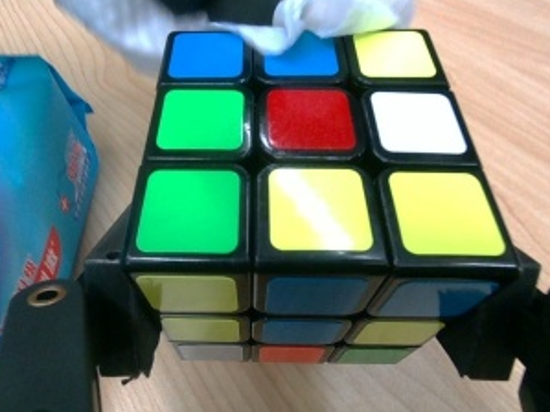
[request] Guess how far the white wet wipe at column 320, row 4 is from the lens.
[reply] 75mm
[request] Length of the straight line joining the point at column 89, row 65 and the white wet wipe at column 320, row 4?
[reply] 235mm
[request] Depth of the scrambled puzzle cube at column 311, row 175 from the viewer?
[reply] 70mm
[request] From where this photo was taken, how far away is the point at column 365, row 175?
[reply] 70mm
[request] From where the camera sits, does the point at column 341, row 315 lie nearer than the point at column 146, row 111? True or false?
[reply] true
